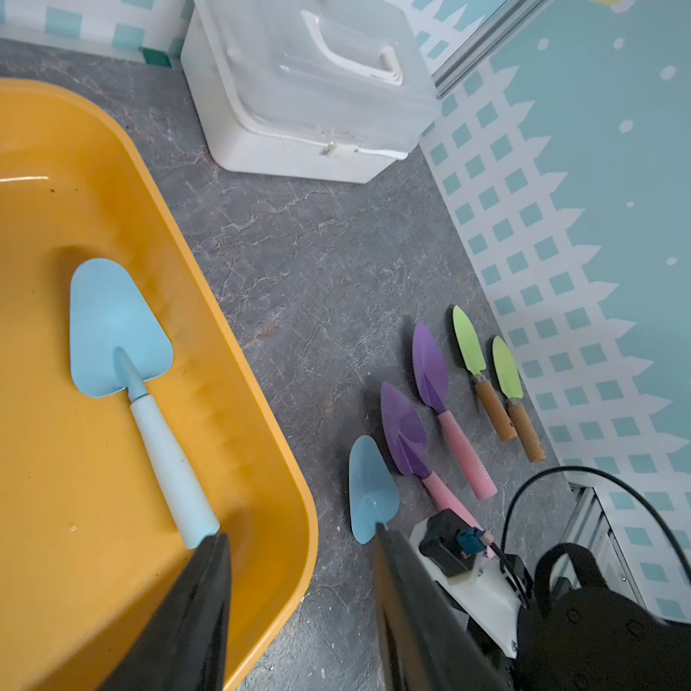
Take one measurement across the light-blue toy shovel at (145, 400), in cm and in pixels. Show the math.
Real size ≈ 17.7 cm
Endpoints: (72, 279), (211, 509)
Size in pixels = √((211 - 72)² + (509 - 279)²) = 269 px
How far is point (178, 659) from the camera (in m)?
0.062
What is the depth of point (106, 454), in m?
0.267
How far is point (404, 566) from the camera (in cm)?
8.0
